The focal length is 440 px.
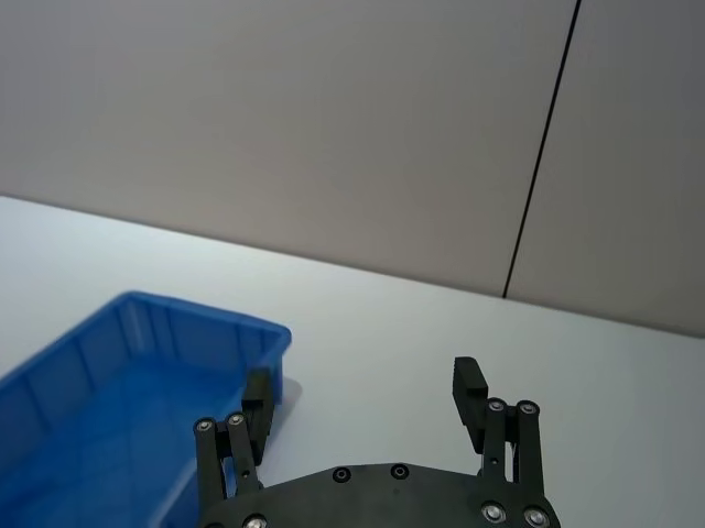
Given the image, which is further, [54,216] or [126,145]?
[54,216]

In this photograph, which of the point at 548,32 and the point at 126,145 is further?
the point at 126,145

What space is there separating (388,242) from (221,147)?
0.266 meters

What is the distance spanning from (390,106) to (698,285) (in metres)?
0.402

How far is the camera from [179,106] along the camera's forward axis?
59.2 centimetres

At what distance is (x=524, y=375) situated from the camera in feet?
1.430

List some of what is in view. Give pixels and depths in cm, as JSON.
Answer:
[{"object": "box", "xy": [133, 408], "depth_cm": 37.8}]

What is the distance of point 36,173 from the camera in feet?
2.448

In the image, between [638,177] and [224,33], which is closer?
[638,177]

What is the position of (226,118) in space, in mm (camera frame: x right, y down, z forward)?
(-165, -196, 578)

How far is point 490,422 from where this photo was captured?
0.453ft

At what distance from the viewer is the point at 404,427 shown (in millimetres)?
378

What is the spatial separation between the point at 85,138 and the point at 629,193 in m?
0.754

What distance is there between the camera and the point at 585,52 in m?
0.415

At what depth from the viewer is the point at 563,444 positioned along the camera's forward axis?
0.367 metres

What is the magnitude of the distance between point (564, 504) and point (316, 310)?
1.017 ft

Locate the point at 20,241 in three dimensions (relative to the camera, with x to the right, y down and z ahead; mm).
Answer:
(-492, -35, 641)

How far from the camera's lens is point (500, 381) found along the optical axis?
16.91 inches
